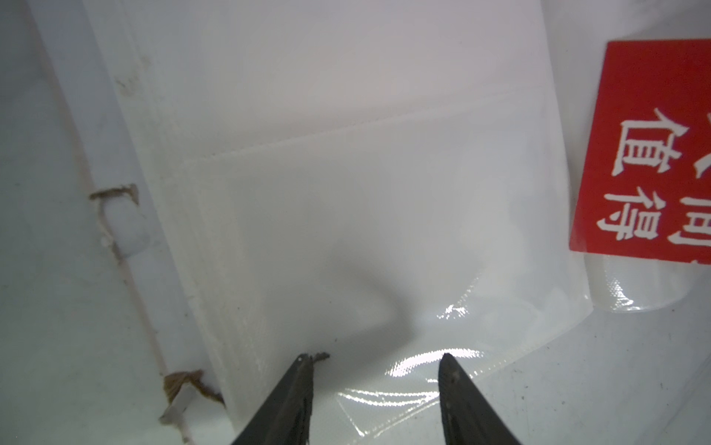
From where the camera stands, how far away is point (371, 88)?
98 mm

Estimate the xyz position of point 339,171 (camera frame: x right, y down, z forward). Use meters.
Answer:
(-0.010, -0.019, 0.098)

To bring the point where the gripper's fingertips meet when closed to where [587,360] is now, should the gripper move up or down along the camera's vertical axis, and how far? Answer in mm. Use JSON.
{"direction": "down", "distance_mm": 25}

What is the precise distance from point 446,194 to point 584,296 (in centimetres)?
10.3

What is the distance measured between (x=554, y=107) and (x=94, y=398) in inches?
8.52

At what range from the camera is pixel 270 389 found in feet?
0.320

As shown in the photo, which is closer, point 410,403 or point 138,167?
point 138,167

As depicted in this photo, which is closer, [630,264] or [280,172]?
[280,172]

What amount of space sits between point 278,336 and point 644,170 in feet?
0.569

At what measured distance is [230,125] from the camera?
88 millimetres

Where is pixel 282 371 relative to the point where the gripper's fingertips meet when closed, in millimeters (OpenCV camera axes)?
(-33, 5, 3)

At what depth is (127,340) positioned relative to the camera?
87 millimetres

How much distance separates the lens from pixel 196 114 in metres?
0.086

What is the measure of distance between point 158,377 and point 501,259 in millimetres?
146

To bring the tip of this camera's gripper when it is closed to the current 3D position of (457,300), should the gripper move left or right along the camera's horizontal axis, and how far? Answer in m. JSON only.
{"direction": "right", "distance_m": 0.042}

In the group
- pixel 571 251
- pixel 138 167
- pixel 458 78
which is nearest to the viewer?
pixel 138 167

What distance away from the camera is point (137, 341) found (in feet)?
0.288

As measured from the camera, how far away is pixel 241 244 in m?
0.092

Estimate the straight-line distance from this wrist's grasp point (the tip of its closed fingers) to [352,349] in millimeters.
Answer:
12

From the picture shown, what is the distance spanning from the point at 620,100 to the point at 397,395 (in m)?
0.162

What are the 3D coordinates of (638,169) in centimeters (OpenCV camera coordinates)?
(12.4, -2.3, 11.3)

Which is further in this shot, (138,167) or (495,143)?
(495,143)

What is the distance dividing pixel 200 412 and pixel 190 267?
0.052m

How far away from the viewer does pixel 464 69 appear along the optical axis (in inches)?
4.18

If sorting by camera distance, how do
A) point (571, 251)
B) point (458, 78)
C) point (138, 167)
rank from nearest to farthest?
point (138, 167)
point (458, 78)
point (571, 251)

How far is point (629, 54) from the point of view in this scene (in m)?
0.112

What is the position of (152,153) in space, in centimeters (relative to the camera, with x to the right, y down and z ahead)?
(-7.3, -2.2, 8.5)
